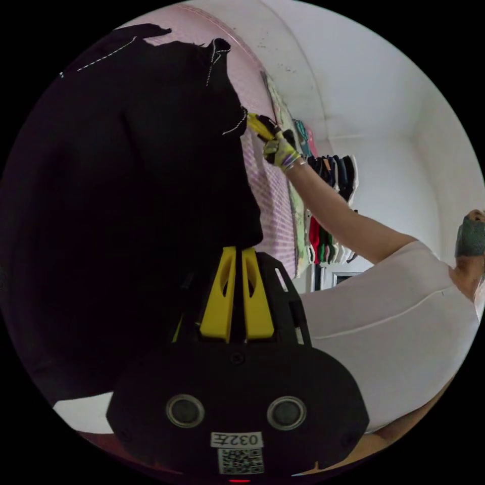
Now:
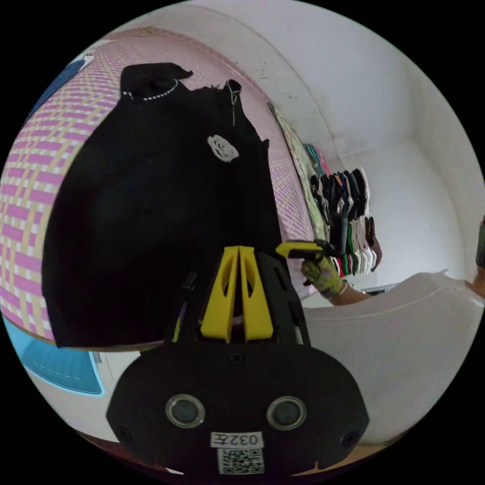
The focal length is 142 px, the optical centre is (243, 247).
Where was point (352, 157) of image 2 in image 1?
[342, 142]
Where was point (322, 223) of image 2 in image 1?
[303, 208]
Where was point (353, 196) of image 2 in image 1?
[340, 184]
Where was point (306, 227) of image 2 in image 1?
[285, 211]
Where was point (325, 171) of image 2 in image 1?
[312, 151]
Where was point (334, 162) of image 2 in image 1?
[322, 143]
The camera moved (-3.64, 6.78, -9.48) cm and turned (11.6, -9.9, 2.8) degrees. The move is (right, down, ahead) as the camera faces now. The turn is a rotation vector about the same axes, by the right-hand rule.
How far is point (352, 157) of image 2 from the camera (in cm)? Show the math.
Same point in image 1: (342, 142)
Lens distortion: too large to triangulate
Depth ≈ 171.3 cm
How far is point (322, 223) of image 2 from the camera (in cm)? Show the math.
Same point in image 1: (303, 208)
Lens distortion: too large to triangulate
Depth ≈ 97.5 cm
